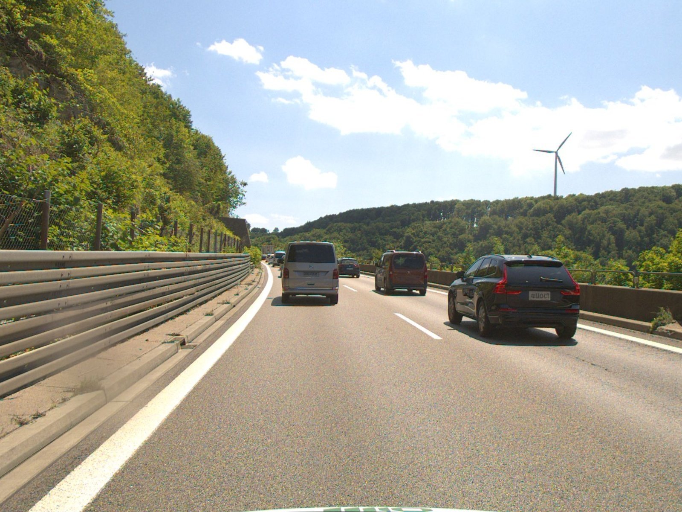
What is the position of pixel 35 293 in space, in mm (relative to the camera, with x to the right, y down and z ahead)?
(-3118, 362, 7028)

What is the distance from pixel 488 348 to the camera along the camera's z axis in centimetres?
1197

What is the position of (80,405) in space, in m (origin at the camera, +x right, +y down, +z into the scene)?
(-2.45, 1.33, 6.48)

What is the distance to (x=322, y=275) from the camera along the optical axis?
2149cm

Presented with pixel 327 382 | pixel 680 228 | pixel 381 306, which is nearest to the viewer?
pixel 327 382

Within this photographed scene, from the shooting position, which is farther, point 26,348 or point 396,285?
point 396,285

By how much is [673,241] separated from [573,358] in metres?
19.3

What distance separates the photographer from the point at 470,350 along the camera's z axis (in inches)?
457

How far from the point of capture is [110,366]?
8678 millimetres

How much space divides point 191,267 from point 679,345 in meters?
10.5

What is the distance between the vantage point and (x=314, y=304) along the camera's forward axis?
2169cm

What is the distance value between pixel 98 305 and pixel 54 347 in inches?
132

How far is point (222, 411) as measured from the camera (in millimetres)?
6789

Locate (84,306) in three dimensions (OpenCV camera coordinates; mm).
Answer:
(-3225, 605, 8648)

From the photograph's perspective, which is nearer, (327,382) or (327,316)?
(327,382)

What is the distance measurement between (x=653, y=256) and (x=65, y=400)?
2507 cm

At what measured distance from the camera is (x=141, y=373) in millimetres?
8601

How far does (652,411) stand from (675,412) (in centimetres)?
23

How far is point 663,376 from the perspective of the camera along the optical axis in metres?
9.43

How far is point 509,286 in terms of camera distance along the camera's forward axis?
12.8 metres

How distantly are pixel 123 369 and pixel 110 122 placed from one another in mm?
18717

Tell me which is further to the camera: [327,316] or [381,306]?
[381,306]

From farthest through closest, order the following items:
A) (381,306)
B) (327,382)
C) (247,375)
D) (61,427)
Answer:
1. (381,306)
2. (247,375)
3. (327,382)
4. (61,427)
